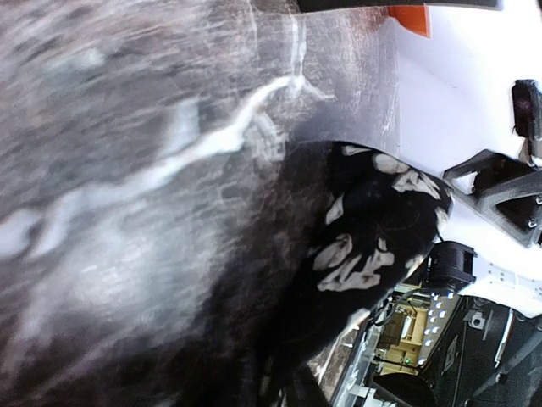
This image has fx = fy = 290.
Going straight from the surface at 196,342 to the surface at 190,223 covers 3.4 cm.
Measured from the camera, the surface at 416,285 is 42.9 cm away.
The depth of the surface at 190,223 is 6.6 cm.
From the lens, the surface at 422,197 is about 10.8 cm away.
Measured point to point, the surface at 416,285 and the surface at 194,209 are 47.3 cm apart.
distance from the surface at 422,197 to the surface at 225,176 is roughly 8.3 cm
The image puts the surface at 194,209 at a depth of 6.6 cm.
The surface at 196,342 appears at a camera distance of 7.2 cm.
